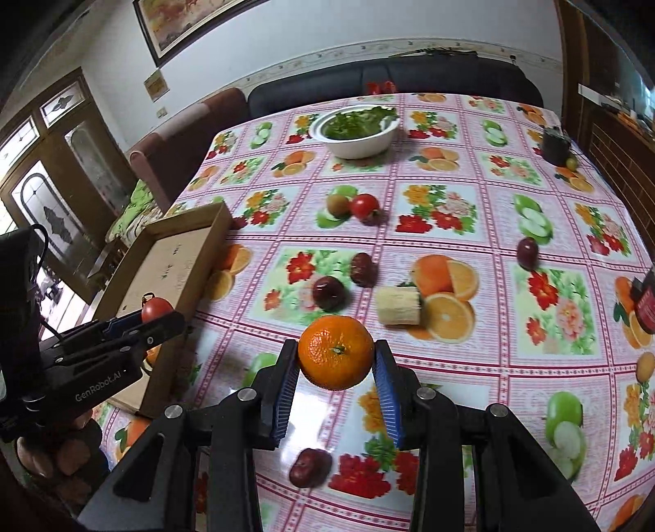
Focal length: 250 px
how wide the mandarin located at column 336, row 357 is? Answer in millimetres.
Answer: I'd say 34 millimetres.
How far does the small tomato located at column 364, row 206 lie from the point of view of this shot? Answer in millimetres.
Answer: That's 260 millimetres.
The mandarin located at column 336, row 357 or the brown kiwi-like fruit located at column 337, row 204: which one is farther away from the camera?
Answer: The brown kiwi-like fruit lies farther out.
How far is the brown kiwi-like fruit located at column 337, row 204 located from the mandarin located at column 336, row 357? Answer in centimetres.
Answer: Just about 21.8 centimetres.
